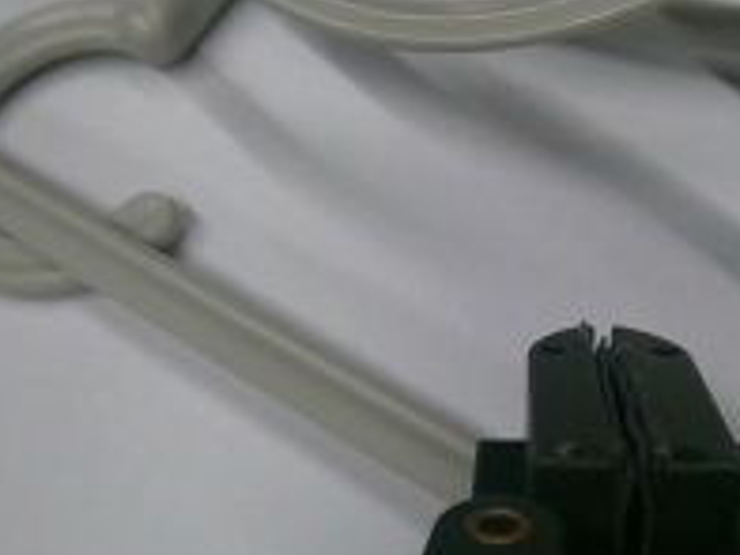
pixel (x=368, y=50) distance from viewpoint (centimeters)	17.3
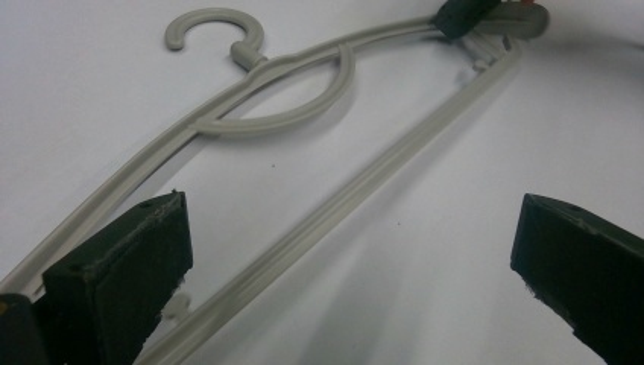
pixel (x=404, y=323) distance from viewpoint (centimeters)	14.1
